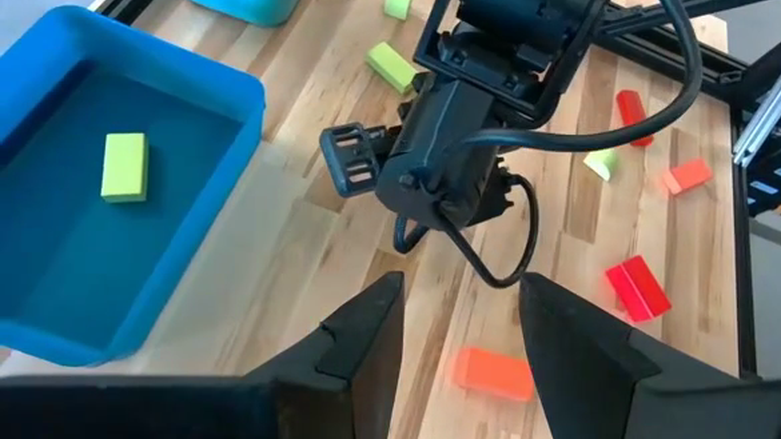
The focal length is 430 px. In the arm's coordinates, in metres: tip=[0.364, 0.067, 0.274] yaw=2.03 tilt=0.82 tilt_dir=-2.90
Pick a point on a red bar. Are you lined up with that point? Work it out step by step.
Red bar: pixel (638, 290)
Spot straight below the gripper: (366, 386)
Gap right in the image ≈ 0.262 m
Gap up in the image ≈ 0.092 m
Image right, in the arm's axes = (cos(yaw), sin(yaw)) = (cos(2.03), sin(2.03)) = (-0.443, 0.896)
Image up, in the arm's axes = (-sin(yaw), cos(yaw)) = (-0.896, -0.443)
Move = gap right × image right + gap up × image up = 0.262 × (-0.443, 0.896) + 0.092 × (-0.896, -0.443) = (-0.198, 0.194) m
New position = tip + move = (0.364, 0.067) + (-0.198, 0.194) = (0.166, 0.261) m
Distance to move = √((-0.198)² + 0.194²) = 0.277 m
Lined up (within 0.02 m)? 0.277 ≥ 0.02, so no
